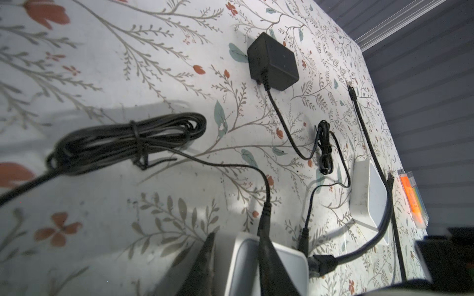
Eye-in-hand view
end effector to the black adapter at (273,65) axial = 10.8 cm
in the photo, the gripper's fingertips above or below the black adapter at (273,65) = below
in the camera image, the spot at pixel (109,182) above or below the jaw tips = above
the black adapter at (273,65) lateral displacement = right 3.6 cm
